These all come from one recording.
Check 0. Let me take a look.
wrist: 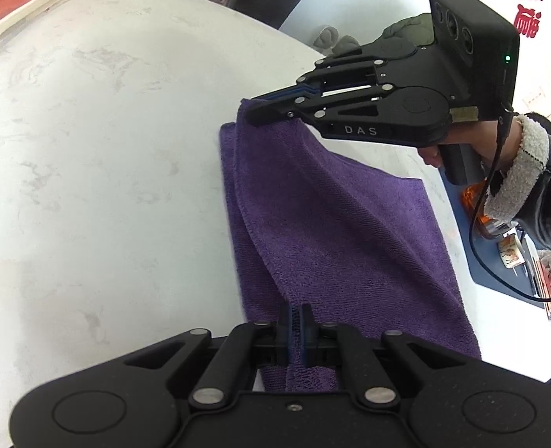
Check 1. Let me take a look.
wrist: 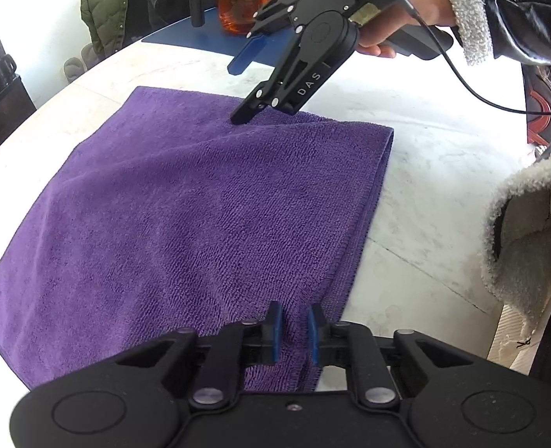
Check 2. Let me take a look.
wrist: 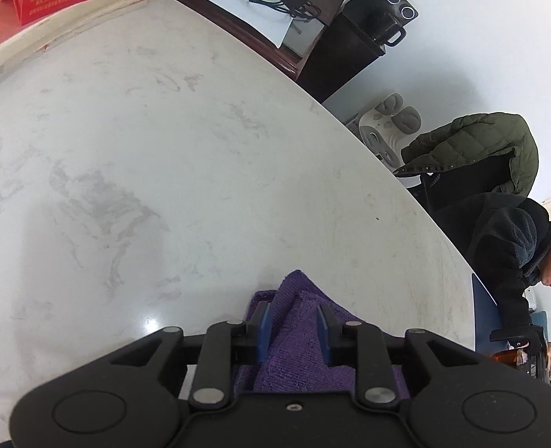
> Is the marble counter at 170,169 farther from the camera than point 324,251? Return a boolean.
False
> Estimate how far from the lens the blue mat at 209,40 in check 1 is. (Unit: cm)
40.9
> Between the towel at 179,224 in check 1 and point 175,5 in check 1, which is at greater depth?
point 175,5 in check 1
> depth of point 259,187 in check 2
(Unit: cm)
24.9
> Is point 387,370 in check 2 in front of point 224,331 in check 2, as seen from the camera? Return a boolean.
True
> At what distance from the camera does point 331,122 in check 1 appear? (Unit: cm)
24.4
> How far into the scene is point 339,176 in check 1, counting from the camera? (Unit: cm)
21.4
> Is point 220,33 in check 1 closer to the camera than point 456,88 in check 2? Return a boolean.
True
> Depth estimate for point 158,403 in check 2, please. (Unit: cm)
5.2
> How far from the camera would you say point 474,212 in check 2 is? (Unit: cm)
86.1
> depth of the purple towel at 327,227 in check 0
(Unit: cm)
26.9
